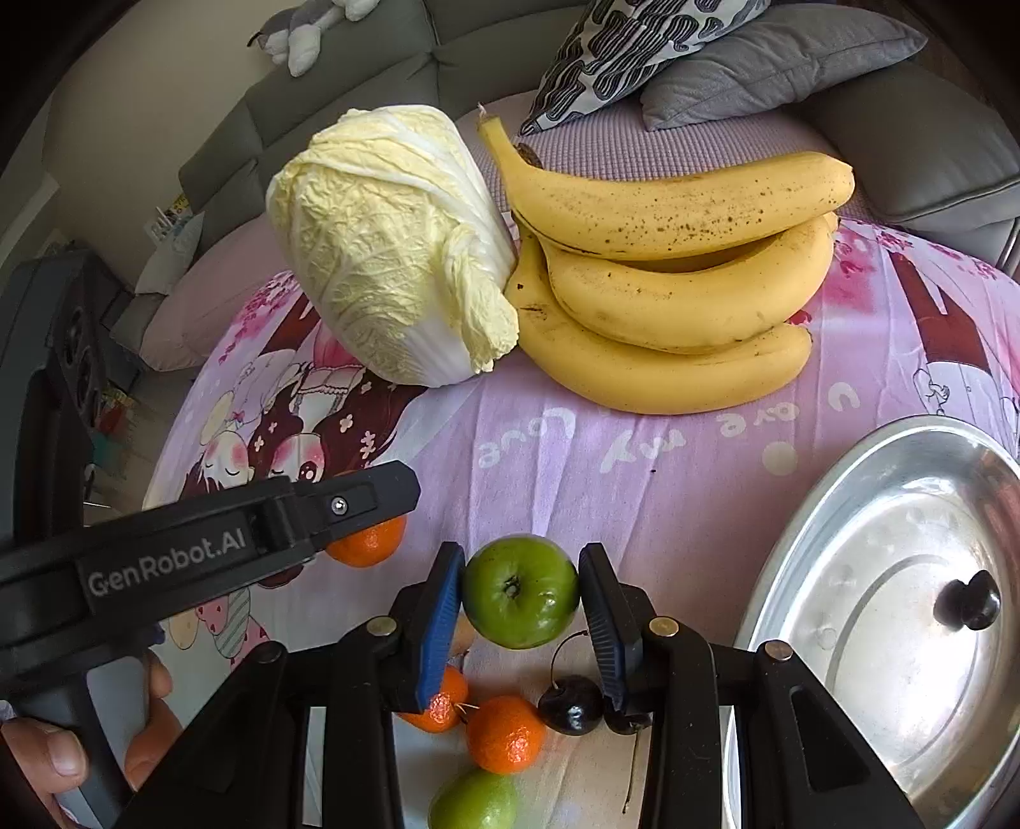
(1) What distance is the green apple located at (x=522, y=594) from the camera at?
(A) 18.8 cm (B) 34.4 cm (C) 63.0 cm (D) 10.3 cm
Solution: (D) 10.3 cm
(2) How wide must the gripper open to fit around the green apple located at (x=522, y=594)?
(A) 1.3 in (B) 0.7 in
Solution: (A) 1.3 in
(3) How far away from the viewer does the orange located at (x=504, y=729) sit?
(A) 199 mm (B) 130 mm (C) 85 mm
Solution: (B) 130 mm
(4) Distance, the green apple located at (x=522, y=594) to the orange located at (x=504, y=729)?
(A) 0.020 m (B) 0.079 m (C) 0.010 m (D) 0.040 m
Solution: (B) 0.079 m
